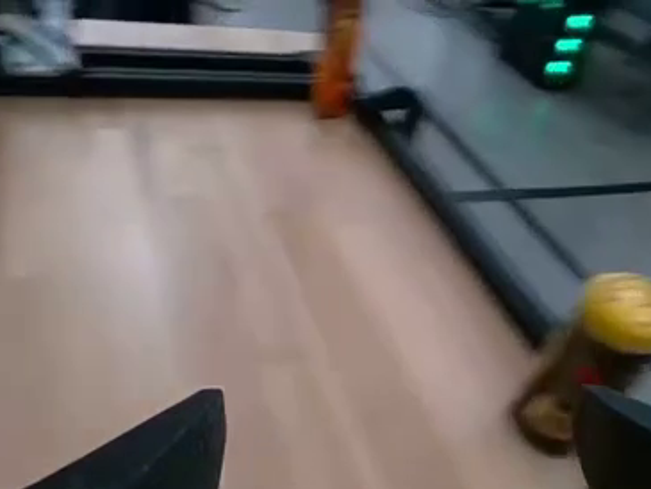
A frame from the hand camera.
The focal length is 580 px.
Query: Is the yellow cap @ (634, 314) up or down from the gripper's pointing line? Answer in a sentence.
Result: In the tool frame, pointing straight at the yellow cap @ (634, 314) requires the gripper to move down.
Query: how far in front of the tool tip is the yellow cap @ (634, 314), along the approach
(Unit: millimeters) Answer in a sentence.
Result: The along-axis distance from the fingertips to the yellow cap @ (634, 314) works out to 173 millimeters.
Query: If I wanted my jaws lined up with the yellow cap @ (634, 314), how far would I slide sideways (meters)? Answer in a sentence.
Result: Measured left/right from the fingertips, the yellow cap @ (634, 314) sits 0.137 meters right.
